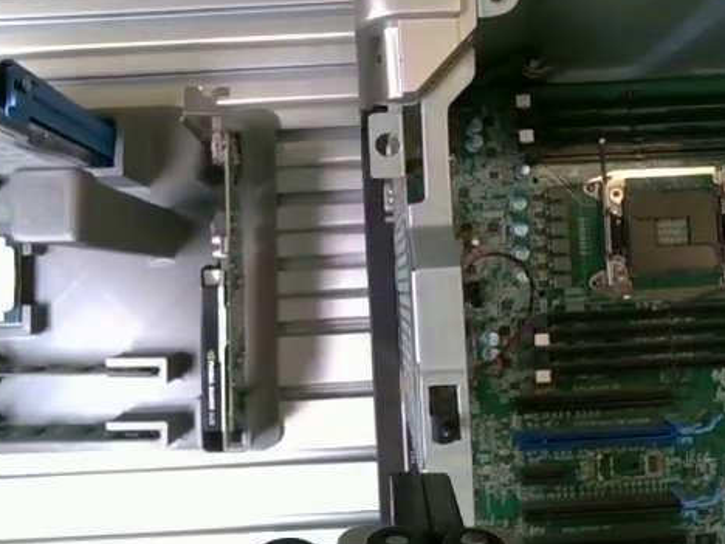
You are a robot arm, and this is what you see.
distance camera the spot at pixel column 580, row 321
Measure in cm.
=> Approx. 35.6cm.
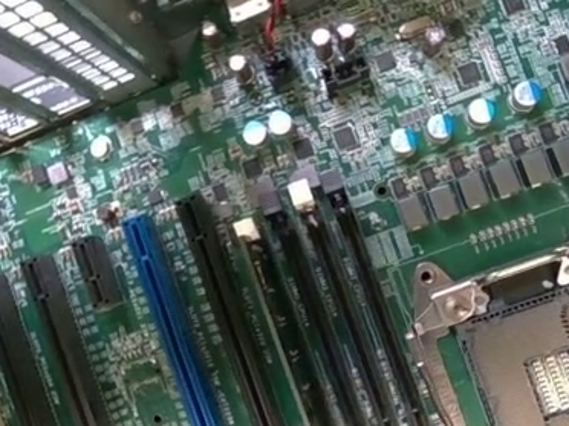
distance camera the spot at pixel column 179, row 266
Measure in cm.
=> Approx. 21.6cm.
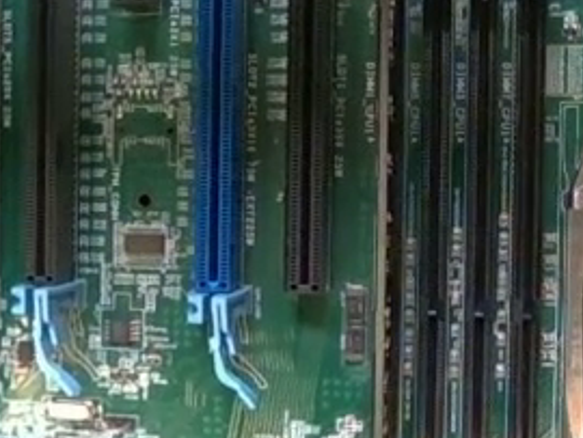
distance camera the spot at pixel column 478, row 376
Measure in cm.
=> Approx. 19.0cm.
